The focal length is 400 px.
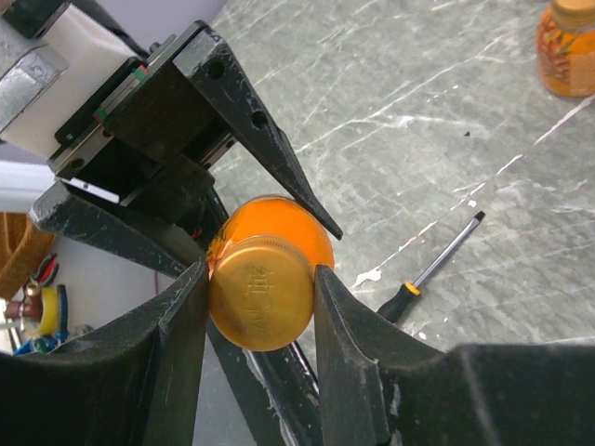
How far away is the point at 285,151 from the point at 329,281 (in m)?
0.096

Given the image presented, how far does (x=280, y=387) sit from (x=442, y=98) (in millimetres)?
384

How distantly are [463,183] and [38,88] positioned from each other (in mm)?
390

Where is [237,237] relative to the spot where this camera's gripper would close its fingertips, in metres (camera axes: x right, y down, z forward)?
(-0.012, -0.012, 0.020)

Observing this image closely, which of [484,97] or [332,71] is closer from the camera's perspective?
[484,97]

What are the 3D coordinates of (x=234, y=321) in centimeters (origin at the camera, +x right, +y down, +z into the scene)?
(-2.2, 3.5, 14.2)

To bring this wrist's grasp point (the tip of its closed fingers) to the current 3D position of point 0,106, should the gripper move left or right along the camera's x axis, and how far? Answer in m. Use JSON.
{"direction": "left", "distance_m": 0.073}

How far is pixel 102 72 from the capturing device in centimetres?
15.9

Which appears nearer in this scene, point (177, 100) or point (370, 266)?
point (177, 100)

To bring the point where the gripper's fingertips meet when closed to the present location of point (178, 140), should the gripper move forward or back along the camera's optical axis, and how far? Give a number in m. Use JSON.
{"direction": "forward", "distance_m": 0.050}

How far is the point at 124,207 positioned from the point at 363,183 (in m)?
0.328

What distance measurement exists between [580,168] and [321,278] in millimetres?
348

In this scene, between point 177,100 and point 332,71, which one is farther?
point 332,71

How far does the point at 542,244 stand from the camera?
37.3 centimetres

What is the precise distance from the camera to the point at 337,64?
0.521 metres

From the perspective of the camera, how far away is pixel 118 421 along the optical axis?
58 mm

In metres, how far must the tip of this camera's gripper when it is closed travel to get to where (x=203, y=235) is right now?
0.455

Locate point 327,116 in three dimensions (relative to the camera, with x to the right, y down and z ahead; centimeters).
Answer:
(3.8, -13.6, 51.8)

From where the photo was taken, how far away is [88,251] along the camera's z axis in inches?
30.49

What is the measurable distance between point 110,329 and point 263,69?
1.853 feet

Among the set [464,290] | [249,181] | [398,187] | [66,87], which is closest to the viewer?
[66,87]

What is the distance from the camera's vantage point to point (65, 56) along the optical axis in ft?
0.475

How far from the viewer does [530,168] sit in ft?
1.268

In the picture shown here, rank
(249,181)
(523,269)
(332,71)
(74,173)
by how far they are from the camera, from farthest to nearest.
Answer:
(249,181), (332,71), (523,269), (74,173)

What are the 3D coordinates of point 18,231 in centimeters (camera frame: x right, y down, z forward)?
(-62.5, 2.0, 86.5)

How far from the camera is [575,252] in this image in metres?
0.359

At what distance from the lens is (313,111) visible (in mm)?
532
